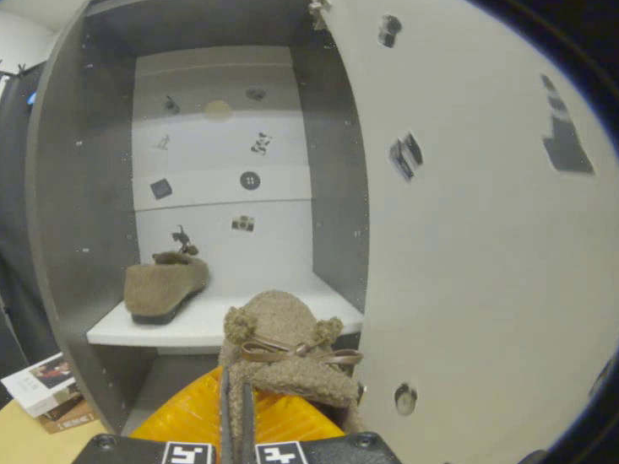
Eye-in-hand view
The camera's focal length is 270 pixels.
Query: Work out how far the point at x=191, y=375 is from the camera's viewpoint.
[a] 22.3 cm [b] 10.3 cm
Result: a
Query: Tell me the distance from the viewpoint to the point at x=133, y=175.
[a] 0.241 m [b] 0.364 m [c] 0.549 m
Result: a
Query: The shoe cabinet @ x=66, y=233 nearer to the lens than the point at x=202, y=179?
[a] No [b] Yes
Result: b
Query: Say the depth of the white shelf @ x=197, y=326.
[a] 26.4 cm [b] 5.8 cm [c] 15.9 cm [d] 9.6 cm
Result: c
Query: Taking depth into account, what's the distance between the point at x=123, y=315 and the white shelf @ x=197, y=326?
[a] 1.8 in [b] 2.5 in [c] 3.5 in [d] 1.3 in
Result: b
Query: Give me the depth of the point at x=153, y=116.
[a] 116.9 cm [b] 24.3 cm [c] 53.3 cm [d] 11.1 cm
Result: b
